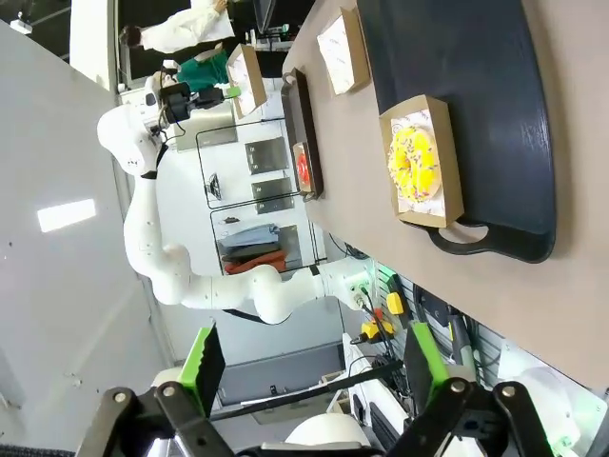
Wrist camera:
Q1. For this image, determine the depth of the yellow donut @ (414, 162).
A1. about 376 mm

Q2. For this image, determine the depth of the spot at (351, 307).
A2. about 1141 mm

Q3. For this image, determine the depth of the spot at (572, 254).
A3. about 223 mm

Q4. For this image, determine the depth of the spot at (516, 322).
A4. about 305 mm

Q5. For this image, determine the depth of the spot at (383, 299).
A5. about 1011 mm

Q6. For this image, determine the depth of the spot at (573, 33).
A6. about 165 mm

